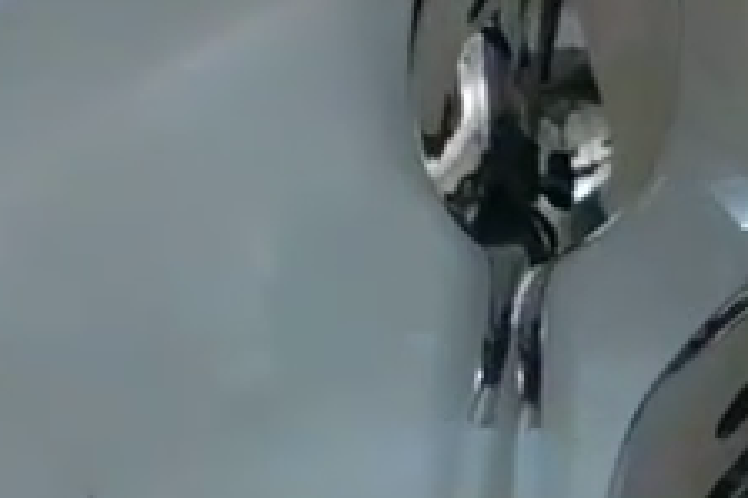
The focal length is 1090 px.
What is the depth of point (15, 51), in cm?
15.9
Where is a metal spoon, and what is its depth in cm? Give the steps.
Pixel: (545, 45)
Opposite edges: (419, 135), (666, 135)
Size in the image = 666 - 419 = 247 px
Actual size ≈ 3.5 cm
Depth = focal length * actual size / size in the image = 1090 * 3.5 / 247 = 15.4 cm
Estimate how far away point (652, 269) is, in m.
0.168
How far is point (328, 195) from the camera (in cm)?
16.6
